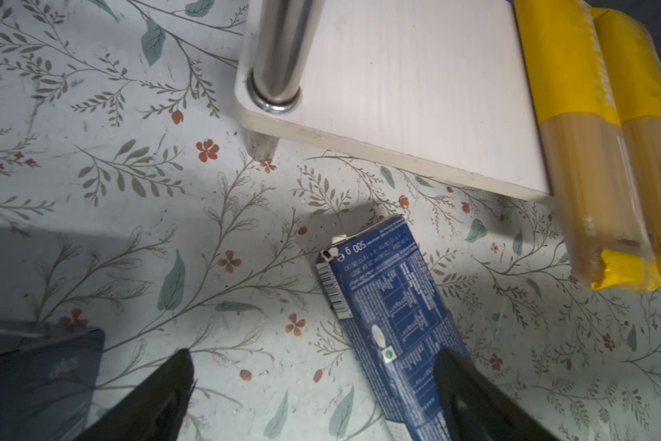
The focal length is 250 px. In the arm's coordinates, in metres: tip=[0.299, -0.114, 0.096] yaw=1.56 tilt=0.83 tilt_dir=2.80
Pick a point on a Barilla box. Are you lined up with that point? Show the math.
Barilla box: pixel (380, 288)
Where the gripper would land, going straight down: (274, 334)
Offset right in the picture ≈ 0.065 m
Offset up in the picture ≈ 0.028 m
Picture right, in the arm's axes = (cos(yaw), sin(yaw)) = (cos(1.56), sin(1.56)) = (0.011, 1.000)
Picture up, in the arm's axes = (-sin(yaw), cos(yaw)) = (-1.000, 0.011)
Move = offset right · picture right + offset up · picture up = 0.065 · (0.011, 1.000) + 0.028 · (-1.000, 0.011) = (-0.027, 0.065) m
Goal = tip + move = (0.299, -0.114) + (-0.027, 0.065) = (0.272, -0.049) m
Length of the move = √((-0.027)² + 0.065²) = 0.070 m
Lined up (within 0.02 m)? 0.070 ≥ 0.02, so no
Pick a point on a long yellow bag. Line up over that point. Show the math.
Long yellow bag: pixel (559, 52)
Where the gripper would land, going straight down: (274, 334)
Offset right in the picture ≈ 0.222 m
Offset up in the picture ≈ 0.211 m
Picture right, in the arm's axes = (cos(yaw), sin(yaw)) = (cos(1.56), sin(1.56)) = (0.011, 1.000)
Picture up, in the arm's axes = (-sin(yaw), cos(yaw)) = (-1.000, 0.011)
Move = offset right · picture right + offset up · picture up = 0.222 · (0.011, 1.000) + 0.211 · (-1.000, 0.011) = (-0.209, 0.224) m
Goal = tip + move = (0.299, -0.114) + (-0.209, 0.224) = (0.090, 0.110) m
Length of the move = √((-0.209)² + 0.224²) = 0.306 m
Already lined up (within 0.02 m)? 0.306 ≥ 0.02, so no
